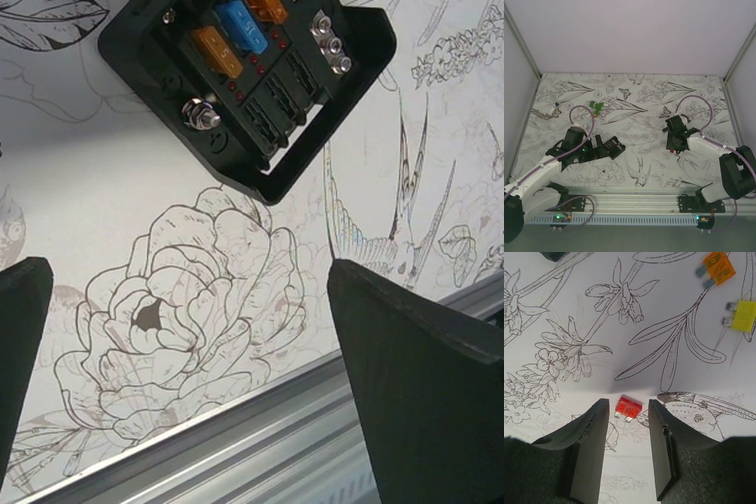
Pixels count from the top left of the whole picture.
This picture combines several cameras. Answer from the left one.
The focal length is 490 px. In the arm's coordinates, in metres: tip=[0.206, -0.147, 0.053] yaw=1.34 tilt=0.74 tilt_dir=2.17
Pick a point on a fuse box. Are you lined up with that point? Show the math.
Fuse box: at (247, 48)
Spot straight below the gripper: (109, 217)
Error right in the image: about 0.042 m
Error up in the image: about 0.063 m
Image right, in the arm's axes = (cos(yaw), sin(yaw)) = (cos(1.34), sin(1.34)) = (0.229, 0.973)
Image up, in the arm's axes = (-sin(yaw), cos(yaw)) = (-0.973, 0.229)
Move = error right * image right + error up * image up = 0.042 * (0.229, 0.973) + 0.063 * (-0.973, 0.229) = (-0.052, 0.055) m
Target = tip + move = (0.206, -0.147) + (-0.052, 0.055) = (0.154, -0.092) m
Length of the move = sqrt((-0.052)^2 + 0.055^2) = 0.076 m
Lined up (within 0.02 m)? 0.076 >= 0.02, so no
